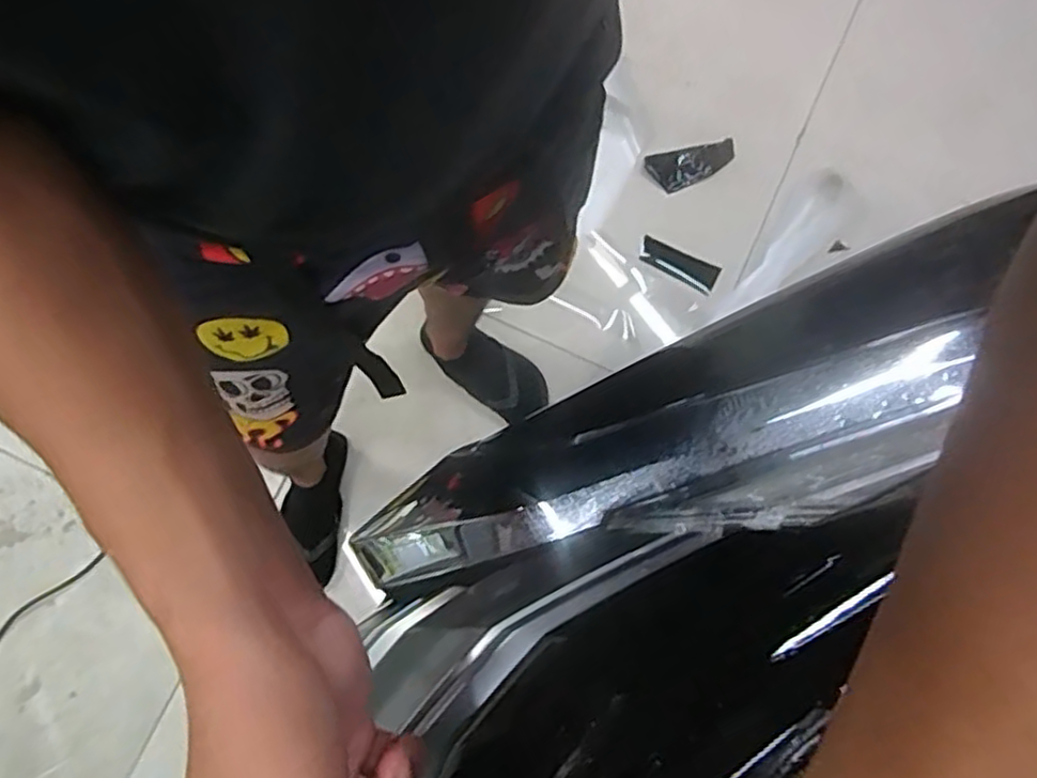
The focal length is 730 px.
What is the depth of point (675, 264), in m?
1.42
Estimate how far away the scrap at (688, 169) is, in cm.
143.2
